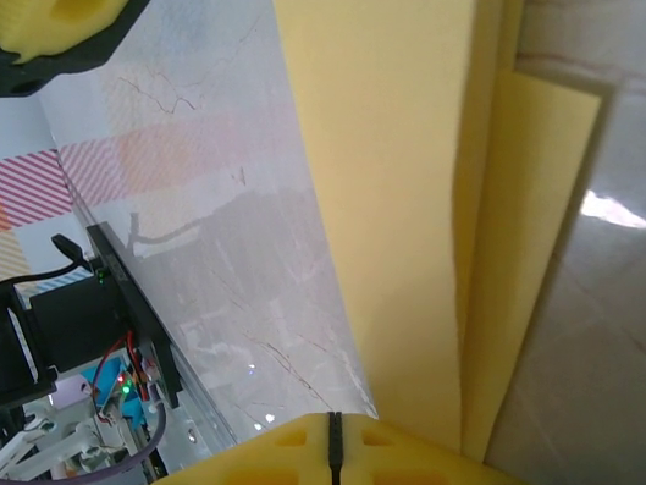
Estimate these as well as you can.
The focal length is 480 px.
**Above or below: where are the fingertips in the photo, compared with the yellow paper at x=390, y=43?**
The fingertips appear below the yellow paper at x=390, y=43 in the photo.

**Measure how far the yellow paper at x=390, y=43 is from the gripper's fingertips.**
About 3 inches straight-line.

